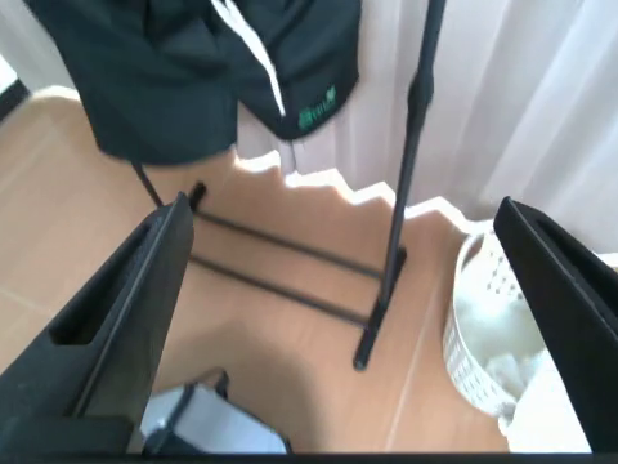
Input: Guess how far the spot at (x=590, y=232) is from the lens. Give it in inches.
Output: Approx. 48.5 in
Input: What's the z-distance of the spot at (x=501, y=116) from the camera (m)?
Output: Approx. 1.035 m
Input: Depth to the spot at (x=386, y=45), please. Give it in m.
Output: Approx. 1.015 m
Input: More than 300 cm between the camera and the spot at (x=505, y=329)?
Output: No
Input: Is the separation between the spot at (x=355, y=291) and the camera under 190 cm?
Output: Yes
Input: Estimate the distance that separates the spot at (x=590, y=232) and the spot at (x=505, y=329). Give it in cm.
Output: Approx. 40.3 cm
